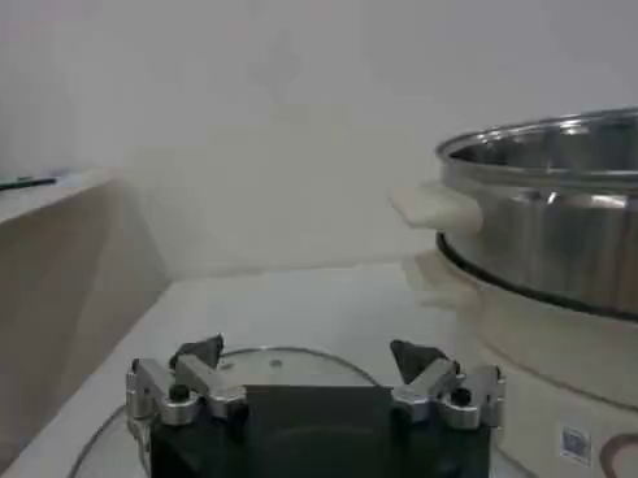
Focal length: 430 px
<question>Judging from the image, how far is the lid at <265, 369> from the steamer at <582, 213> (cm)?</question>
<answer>34.9 cm</answer>
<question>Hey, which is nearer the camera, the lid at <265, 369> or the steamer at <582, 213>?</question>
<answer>The steamer</answer>
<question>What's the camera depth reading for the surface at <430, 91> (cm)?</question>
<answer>63.7 cm</answer>
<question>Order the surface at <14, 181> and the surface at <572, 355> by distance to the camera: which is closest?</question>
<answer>The surface at <572, 355></answer>
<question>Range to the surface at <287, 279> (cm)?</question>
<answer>70.1 cm</answer>
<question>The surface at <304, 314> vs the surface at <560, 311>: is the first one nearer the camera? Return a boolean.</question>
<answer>False</answer>
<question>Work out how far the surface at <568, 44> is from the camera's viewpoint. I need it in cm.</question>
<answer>60.2 cm</answer>
